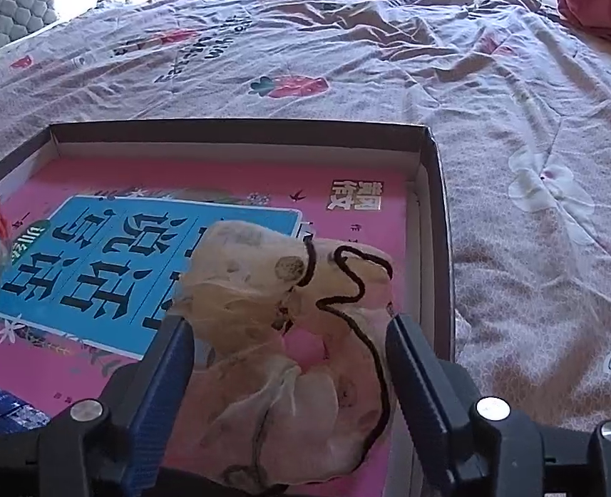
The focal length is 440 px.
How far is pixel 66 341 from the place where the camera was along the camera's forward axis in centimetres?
17.7

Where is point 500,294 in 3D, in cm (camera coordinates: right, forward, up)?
(9.2, 19.2, -2.3)

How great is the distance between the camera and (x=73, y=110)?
39.0 centimetres

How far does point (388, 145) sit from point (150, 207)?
0.509 feet

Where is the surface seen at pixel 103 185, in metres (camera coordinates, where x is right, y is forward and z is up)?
(-0.144, 0.287, 0.043)

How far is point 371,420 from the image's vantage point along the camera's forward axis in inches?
4.39

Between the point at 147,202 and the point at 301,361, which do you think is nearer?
the point at 301,361

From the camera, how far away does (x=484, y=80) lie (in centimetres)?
39.9

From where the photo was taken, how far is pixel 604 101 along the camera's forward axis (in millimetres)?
336

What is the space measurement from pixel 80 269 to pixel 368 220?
0.159m

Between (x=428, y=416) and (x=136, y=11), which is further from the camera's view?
(x=136, y=11)

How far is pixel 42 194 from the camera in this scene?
0.924 feet

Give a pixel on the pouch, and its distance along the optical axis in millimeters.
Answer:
[297, 355], 121 millimeters

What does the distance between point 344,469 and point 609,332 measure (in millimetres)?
150

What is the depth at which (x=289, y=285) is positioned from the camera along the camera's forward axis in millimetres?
130

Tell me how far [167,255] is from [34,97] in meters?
0.358

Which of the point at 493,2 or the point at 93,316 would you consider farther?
the point at 493,2

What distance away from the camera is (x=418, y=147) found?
26.5 centimetres
